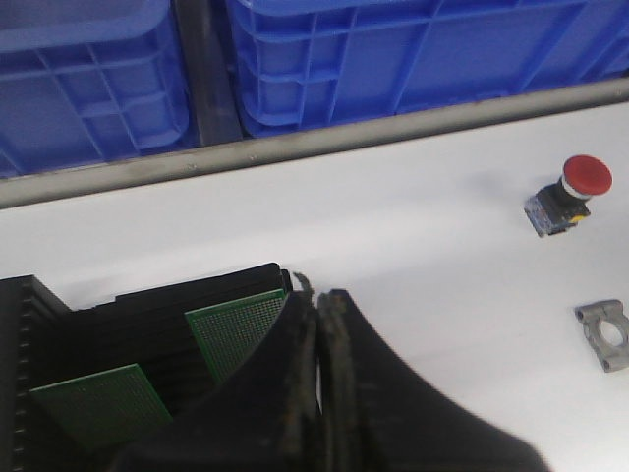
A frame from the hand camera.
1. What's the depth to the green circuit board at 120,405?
0.292 metres
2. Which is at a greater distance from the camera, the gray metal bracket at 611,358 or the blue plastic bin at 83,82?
the gray metal bracket
